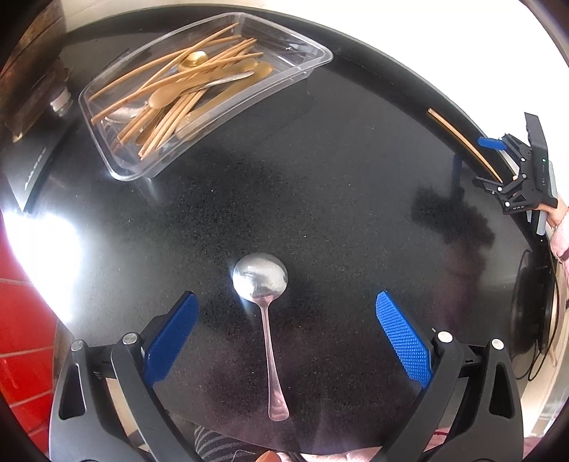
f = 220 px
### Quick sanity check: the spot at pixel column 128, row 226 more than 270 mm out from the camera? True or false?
false

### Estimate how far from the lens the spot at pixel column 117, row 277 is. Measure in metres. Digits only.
0.158

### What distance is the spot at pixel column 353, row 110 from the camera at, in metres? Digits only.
0.242

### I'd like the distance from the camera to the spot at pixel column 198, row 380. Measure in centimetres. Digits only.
14.8

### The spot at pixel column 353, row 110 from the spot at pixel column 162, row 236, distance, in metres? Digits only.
0.265

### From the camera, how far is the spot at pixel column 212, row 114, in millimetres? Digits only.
173

